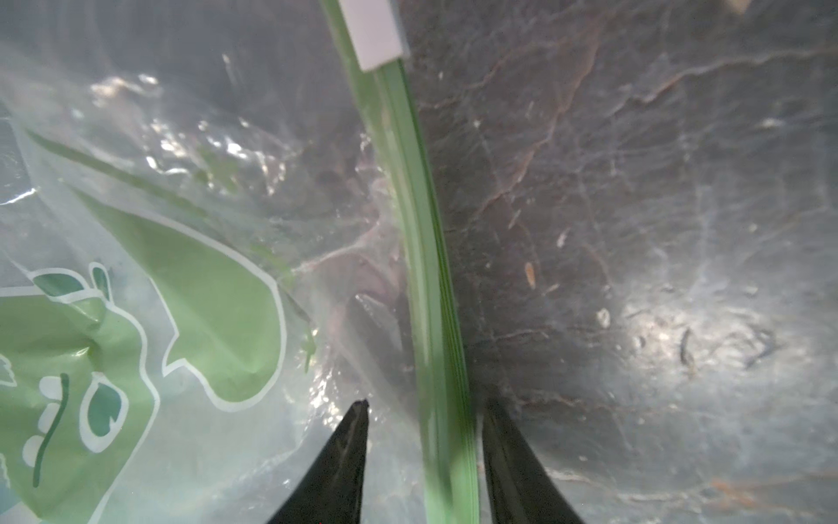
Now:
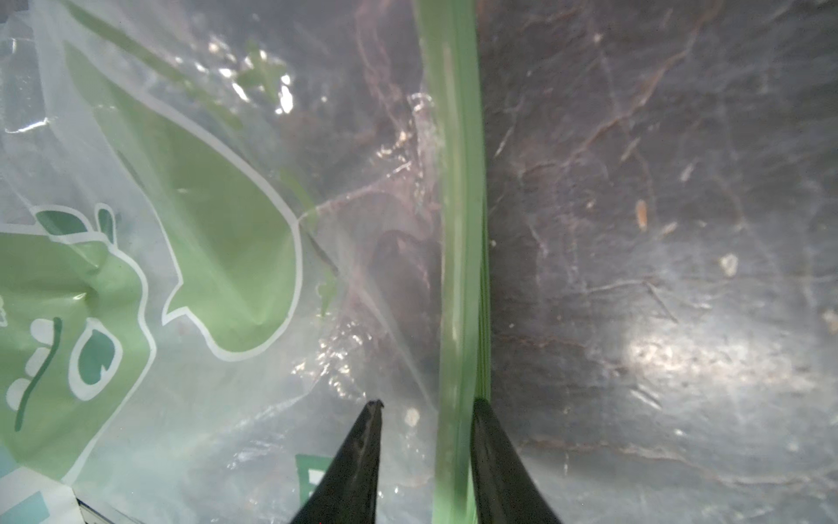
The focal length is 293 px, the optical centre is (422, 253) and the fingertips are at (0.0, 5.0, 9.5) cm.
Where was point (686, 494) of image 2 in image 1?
[593, 509]
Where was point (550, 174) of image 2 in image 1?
[453, 238]
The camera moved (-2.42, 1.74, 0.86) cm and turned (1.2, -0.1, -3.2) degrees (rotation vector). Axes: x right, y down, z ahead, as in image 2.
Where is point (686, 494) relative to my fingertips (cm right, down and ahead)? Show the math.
In image 1: (593, 509)
Lens distortion: small
Without the rotation = (593, 509) rotated by (-1.2, 0.1, 3.2) degrees = (582, 530)
Parallax in x = 582 - 686 = -104 px
Pixels from centre = 582 - 422 = 160 px
Depth = (focal length * move right - pixels from centre * move ahead) / parallax = (293 * (-2.42) - 160 * 0.86) / (-104) = (-709.06 - 137.6) / (-104) = -846.66 / (-104) = 8.1 cm
Right of the camera: about 7.3 cm
Down from the camera: about 6.3 cm
Offset = (right, down, depth) - fingertips = (7.3, 6.3, 8.1) - (0.0, 5.0, 9.5) = (7.3, 1.3, -1.4) cm
Is that point where the fingertips would close? no
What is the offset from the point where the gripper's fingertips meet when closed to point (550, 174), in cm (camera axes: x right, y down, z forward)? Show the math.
In image 1: (453, 238)
Lens distortion: small
Without the rotation = (453, 238) rotated by (-1.2, 0.1, 3.2) degrees = (454, 246)
Parallax in x = 454 - 550 = -96 px
Pixels from centre = 454 - 422 = 32 px
Depth = (focal length * move right - pixels from centre * move ahead) / parallax = (293 * (-2.42) - 32 * 0.86) / (-96) = (-709.06 - 27.52) / (-96) = -736.58 / (-96) = 7.7 cm
Right of the camera: about 3.3 cm
Down from the camera: about -1.9 cm
Offset = (right, down, depth) - fingertips = (3.3, -1.9, 7.7) - (0.0, 5.0, 9.5) = (3.3, -6.9, -1.8) cm
Is that point where the fingertips would close? no
